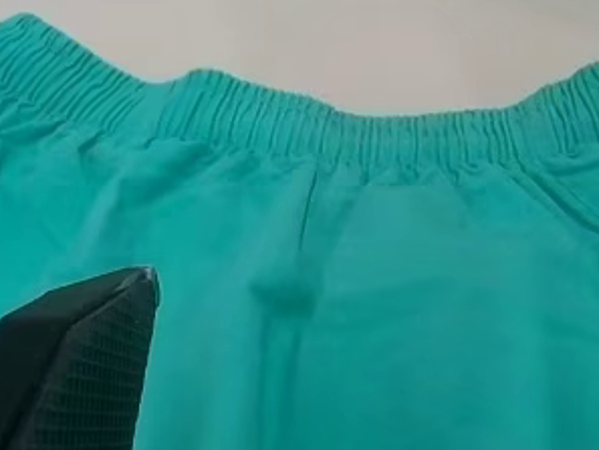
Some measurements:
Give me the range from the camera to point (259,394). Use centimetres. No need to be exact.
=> ~18cm
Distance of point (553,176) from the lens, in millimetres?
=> ~219mm
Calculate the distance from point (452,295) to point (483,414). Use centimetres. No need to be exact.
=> ~3cm
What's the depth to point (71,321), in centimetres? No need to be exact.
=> ~8cm
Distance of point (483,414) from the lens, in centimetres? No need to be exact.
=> ~17cm
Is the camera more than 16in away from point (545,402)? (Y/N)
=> N
